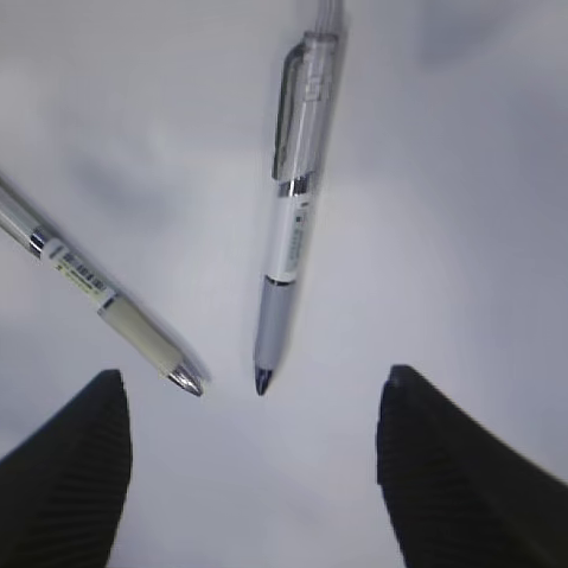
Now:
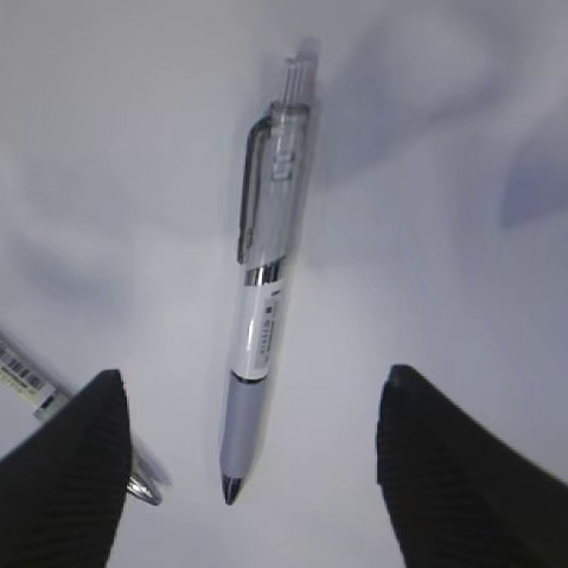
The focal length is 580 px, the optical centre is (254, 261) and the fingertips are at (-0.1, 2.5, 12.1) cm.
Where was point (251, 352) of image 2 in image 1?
[282, 257]
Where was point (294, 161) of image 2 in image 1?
[324, 84]
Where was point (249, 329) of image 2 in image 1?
[280, 236]
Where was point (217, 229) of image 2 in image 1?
[256, 148]
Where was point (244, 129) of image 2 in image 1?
[281, 55]
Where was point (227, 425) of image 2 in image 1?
[260, 321]
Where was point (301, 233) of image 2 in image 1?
[328, 150]
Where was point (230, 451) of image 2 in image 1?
[263, 345]
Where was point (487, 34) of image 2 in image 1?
out of view
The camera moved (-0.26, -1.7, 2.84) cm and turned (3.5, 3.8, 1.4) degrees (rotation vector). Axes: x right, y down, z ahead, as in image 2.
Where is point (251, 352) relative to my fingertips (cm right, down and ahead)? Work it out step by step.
Same point in image 1: (282, 257)
Lens distortion: small
Without the rotation = (282, 257) rotated by (-3.5, -3.8, -1.4) degrees = (244, 292)
Parallax in y = 292 − 352 = -60 px
Pixels from centre = 292 − 261 = 31 px
Depth = (focal length × move down − pixels from centre × move ahead) ÷ parallax = (580 × (-1.7) − 31 × 2.84) ÷ (-60) = (-986 − 88.04) ÷ (-60) = -1074.04 ÷ (-60) = 17.9 cm
Right of the camera = (x − centre x) × depth ÷ focal length = (251 − 254) × 17.9 ÷ 580 = -0.1 cm
Down from the camera = (y − centre y) × depth ÷ focal length = (352 − 261) × 17.9 ÷ 580 = 2.8 cm
From the fingertips = (right, down, depth) − fingertips = (-0.1, 2.8, 17.9) − (-0.1, 2.5, 12.1) = (0.0, 0.3, 5.8) cm
Between the fingers? no
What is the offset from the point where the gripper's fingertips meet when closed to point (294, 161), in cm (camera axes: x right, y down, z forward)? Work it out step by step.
Same point in image 1: (324, 84)
Lens distortion: small
Without the rotation = (324, 84) rotated by (-3.5, -3.8, -1.4) degrees = (281, 122)
Parallax in y = 122 − 161 = -39 px
Pixels from centre = 122 − 261 = -139 px
Depth = (focal length × move down − pixels from centre × move ahead) ÷ parallax = (580 × (-1.7) − (-139) × 2.84) ÷ (-39) = (-986 − (-394.76)) ÷ (-39) = -591.24 ÷ (-39) = 15.2 cm
Right of the camera = (x − centre x) × depth ÷ focal length = (294 − 254) × 15.2 ÷ 580 = 1.0 cm
Down from the camera = (y − centre y) × depth ÷ focal length = (161 − 261) × 15.2 ÷ 580 = -2.6 cm
From the fingertips = (right, down, depth) − fingertips = (1.0, -2.6, 15.2) − (-0.1, 2.5, 12.1) = (1.1, -5.1, 3.1) cm
Between the fingers? no
